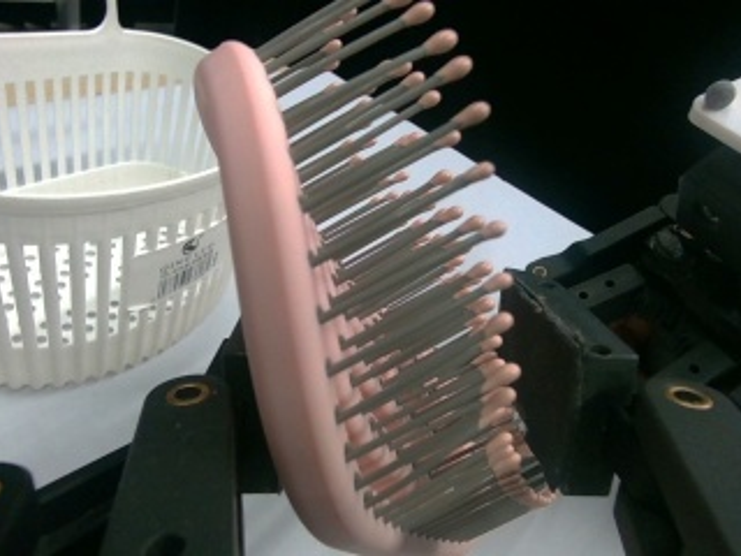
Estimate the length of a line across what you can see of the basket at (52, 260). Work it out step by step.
Real size ~ 14.6 cm
Edge pixels: (43, 33), (53, 385)
Size in the image = sqrt((53 - 43)**2 + (385 - 33)**2) = 352 px
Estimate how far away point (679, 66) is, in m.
0.96
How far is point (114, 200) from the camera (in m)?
0.15
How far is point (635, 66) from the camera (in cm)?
96.3
